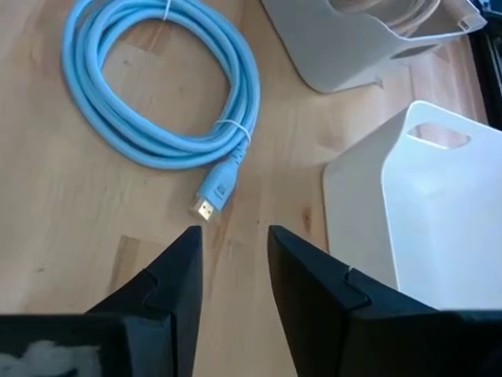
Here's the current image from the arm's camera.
Prompt: In the end effector frame, what up/down move lines me up with the light blue coil @ [160, 84]?
Response: The light blue coil @ [160, 84] is 0.039 m up.

Prompt: The light blue coil @ [160, 84] — how far ahead of the fingertips along the approach axis?
Response: 0.147 m along the approach axis.

Prompt: In the left-right direction, how far is the light blue coil @ [160, 84] from the fingers?
Response: From here, 0.045 m to the left.

Prompt: Left of the end effector or right of it, where's the white bin @ [463, 209]?
Response: right

Prompt: Depth to the white bin @ [463, 209], please.
Response: Somewhere near 0.290 m.

